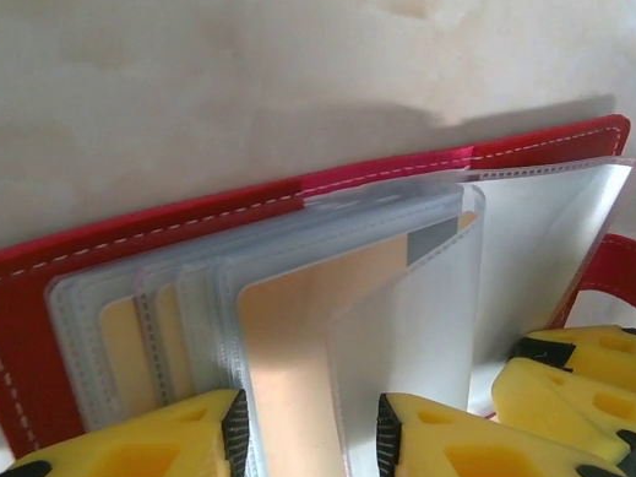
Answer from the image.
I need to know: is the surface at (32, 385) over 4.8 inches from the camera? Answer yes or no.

no

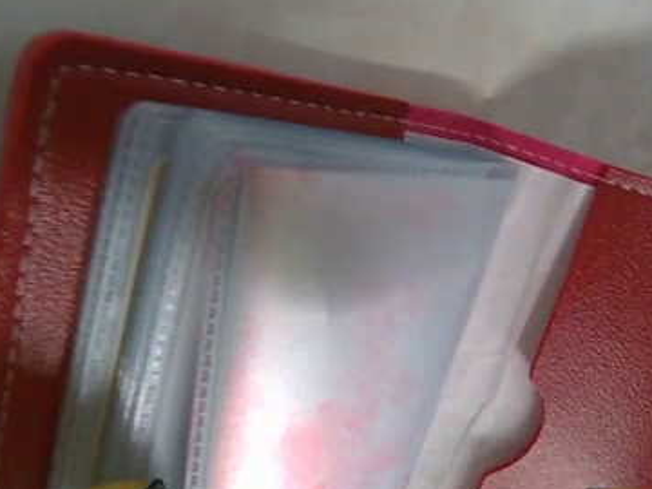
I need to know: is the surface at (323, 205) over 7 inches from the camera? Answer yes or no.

no

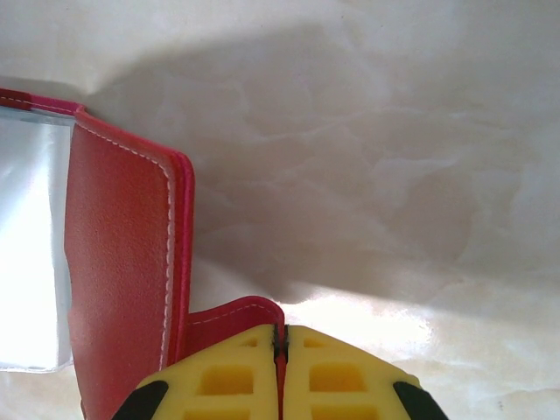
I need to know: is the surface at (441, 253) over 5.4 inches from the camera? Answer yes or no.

no

